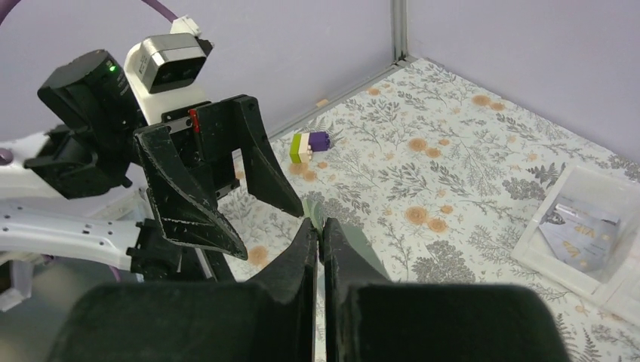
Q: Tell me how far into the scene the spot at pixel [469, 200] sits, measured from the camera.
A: Roughly 59.5 cm.
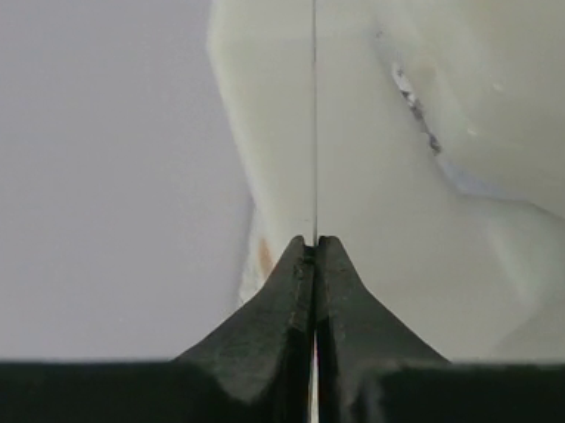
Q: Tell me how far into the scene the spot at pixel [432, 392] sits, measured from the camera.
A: Roughly 3.3 cm.
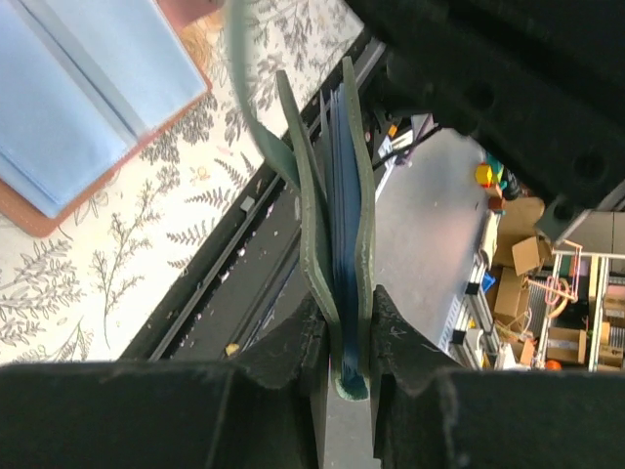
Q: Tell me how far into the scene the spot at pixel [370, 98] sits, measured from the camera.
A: Roughly 49.6 cm.
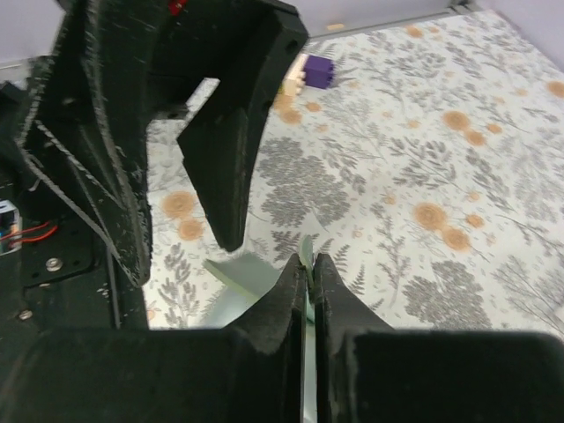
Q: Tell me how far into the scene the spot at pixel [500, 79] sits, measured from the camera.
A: Roughly 58.7 cm.
